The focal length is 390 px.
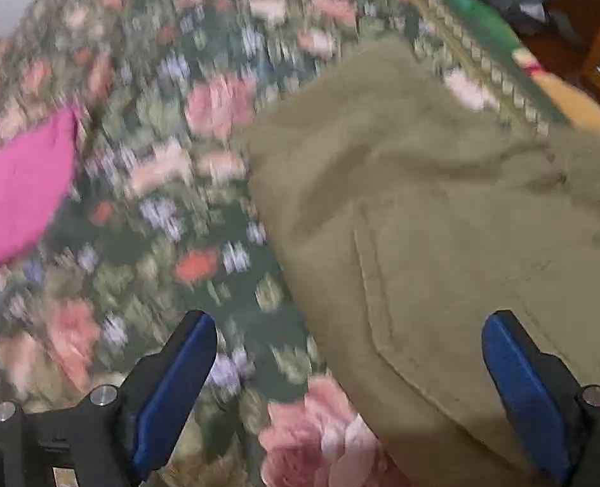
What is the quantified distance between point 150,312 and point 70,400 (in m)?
0.075

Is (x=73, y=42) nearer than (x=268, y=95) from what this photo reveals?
No

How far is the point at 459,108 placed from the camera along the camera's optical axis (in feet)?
0.785

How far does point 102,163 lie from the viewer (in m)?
0.291

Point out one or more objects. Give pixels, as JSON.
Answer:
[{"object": "pants", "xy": [463, 248]}]

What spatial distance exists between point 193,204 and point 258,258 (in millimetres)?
68

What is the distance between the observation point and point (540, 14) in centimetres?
109.5

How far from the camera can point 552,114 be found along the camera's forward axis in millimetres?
286

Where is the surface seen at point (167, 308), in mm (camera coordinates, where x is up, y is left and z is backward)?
(-32, 64, -178)

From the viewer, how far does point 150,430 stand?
0.070m

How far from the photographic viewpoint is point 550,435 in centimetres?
6.1

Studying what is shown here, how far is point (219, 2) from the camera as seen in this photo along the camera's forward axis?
13.15 inches

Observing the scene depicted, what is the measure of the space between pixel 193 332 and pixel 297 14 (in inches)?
13.43

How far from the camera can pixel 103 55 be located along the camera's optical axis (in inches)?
13.01

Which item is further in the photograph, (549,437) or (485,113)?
(485,113)

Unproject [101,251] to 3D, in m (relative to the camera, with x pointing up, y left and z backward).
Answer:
(-0.007, 0.126, -0.224)

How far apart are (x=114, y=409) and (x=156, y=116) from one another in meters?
0.277

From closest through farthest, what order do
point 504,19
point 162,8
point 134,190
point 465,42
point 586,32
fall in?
point 134,190 → point 465,42 → point 162,8 → point 504,19 → point 586,32
